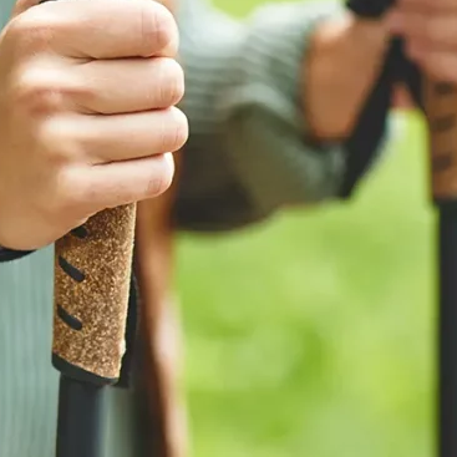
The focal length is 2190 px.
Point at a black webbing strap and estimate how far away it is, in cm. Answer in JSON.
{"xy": [395, 61], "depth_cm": 124.3}
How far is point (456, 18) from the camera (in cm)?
120.9
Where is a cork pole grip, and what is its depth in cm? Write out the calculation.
Pixel: (95, 293)
Opposite edges: (85, 370), (103, 211)
Size in pixels = √((103 − 85)² + (370 − 211)²) = 160 px
Physical size ≈ 7.1 cm
Depth = focal length × physical size / size in pixels = 2190 × 7.1 / 160 = 97.2 cm
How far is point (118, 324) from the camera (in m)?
0.967
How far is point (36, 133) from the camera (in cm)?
90.9
